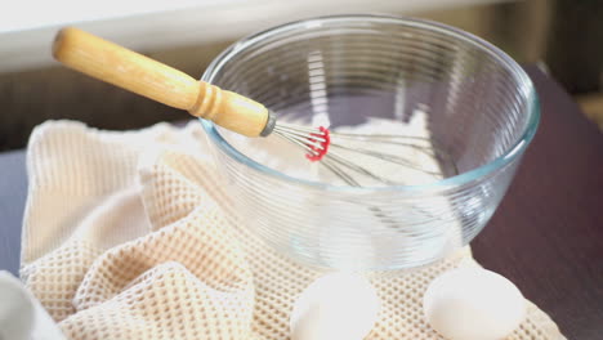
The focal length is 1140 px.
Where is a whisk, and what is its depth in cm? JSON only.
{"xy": [235, 108], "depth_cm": 65.1}
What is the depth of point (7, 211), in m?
0.78
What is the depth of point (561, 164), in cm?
81.5
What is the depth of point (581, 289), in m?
0.71
